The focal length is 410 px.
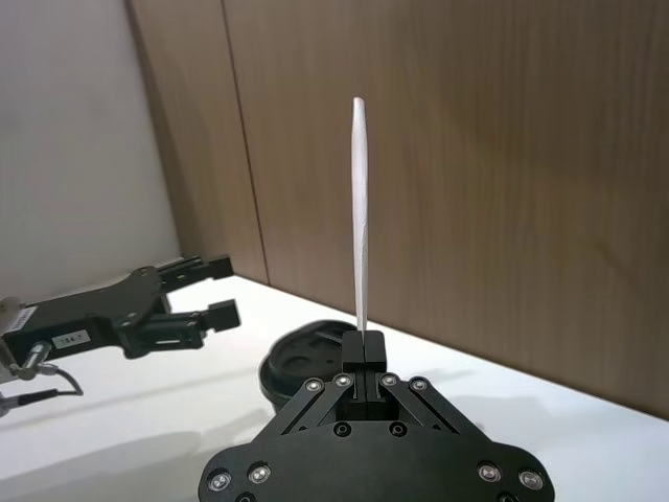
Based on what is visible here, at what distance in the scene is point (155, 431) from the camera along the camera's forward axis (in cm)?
39.0

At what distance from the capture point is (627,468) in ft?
0.97

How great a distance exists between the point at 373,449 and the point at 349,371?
49mm

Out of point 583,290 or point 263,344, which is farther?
point 263,344

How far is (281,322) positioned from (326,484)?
0.47m

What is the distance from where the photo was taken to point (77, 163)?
0.75m

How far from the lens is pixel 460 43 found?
35.0 centimetres

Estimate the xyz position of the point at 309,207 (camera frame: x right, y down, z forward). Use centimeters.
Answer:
(-3.6, -5.9, 55.5)

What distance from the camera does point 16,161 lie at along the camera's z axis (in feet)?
2.26

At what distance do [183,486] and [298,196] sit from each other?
36.2 cm

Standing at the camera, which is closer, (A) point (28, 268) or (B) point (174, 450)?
(B) point (174, 450)

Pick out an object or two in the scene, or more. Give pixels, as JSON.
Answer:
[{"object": "straw", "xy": [361, 209]}]

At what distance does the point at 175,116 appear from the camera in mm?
704

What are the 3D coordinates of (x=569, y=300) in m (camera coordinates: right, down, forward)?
(0.208, 0.044, 0.364)

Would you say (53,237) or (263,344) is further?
(53,237)

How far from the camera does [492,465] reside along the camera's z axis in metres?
0.10

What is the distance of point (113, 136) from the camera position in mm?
779

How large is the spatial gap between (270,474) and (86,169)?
32.40 inches
